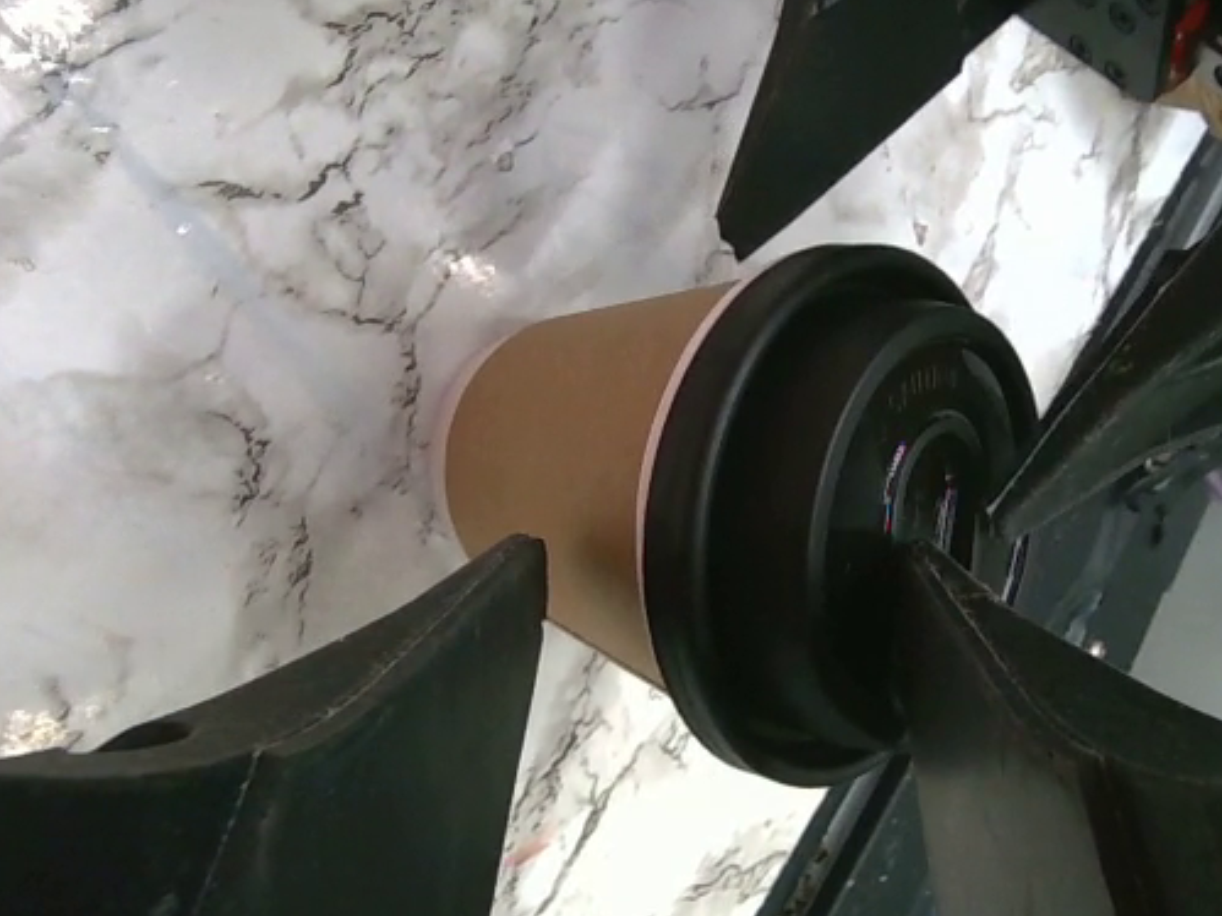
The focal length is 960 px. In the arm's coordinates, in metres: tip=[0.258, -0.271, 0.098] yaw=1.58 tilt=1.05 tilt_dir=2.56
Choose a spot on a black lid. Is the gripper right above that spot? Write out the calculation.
Black lid: pixel (850, 420)
Where the gripper would land: (714, 558)
Offset right in the picture ~ 0.001 m
Offset up in the picture ~ 0.022 m
Picture right, in the arm's axes = (cos(yaw), sin(yaw)) = (cos(1.58), sin(1.58)) = (-0.009, 1.000)
Picture up, in the arm's axes = (-sin(yaw), cos(yaw)) = (-1.000, -0.009)
Move = offset right * picture right + offset up * picture up = 0.001 * (-0.009, 1.000) + 0.022 * (-1.000, -0.009) = (-0.022, 0.001) m
New position = tip + move = (0.258, -0.271) + (-0.022, 0.001) = (0.236, -0.270) m
Distance to move = sqrt((-0.022)**2 + 0.001**2) = 0.022 m
Lined up (within 0.02 m)? 0.022 >= 0.02, so no
